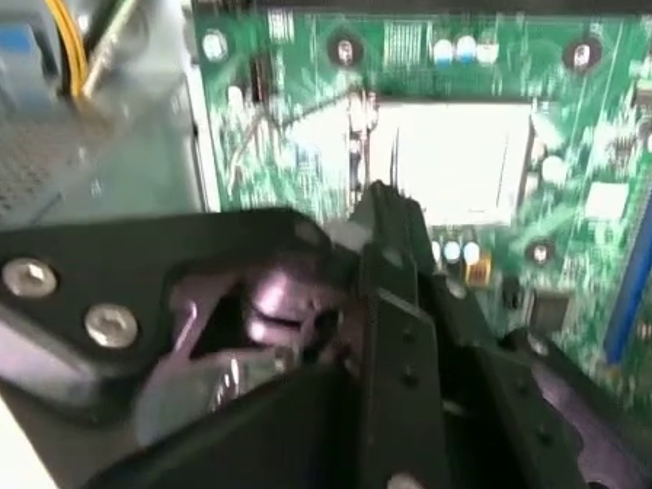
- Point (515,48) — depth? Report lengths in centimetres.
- Somewhere near 18.2 centimetres.
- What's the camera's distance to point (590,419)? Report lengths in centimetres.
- 10.2 centimetres, roughly.
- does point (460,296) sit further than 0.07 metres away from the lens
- Yes
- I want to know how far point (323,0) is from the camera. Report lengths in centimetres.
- That's 17.6 centimetres.
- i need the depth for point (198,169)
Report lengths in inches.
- It's 8.9 inches away.
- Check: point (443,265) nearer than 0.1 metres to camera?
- No
